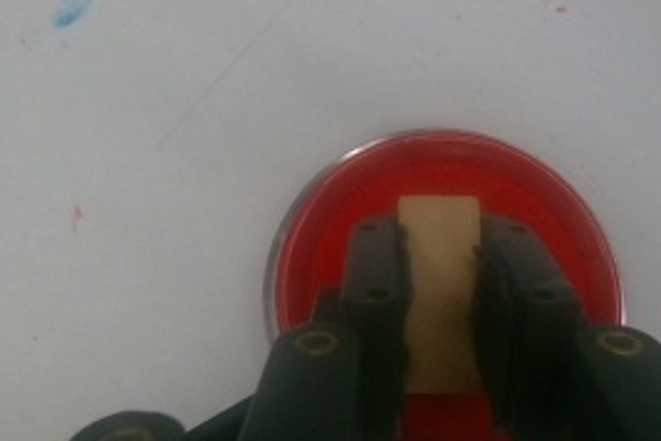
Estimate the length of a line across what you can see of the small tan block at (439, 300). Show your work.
True span ≈ 3.4 cm
Edges: (437, 196), (442, 391)
Span in the image = √((442 - 437)² + (391 - 196)²) = 195 px
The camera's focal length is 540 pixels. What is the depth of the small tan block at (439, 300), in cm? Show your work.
Depth = focal length · true span / span in the image = 540 · 3.4 / 195 = 9.4 cm
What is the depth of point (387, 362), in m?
0.076
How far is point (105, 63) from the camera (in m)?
0.143
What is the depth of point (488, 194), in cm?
12.6
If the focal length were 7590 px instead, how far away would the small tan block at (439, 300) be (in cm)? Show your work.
Depth = focal length · true span / span in the image = 7590 · 3.4 / 195 = 132.3 cm
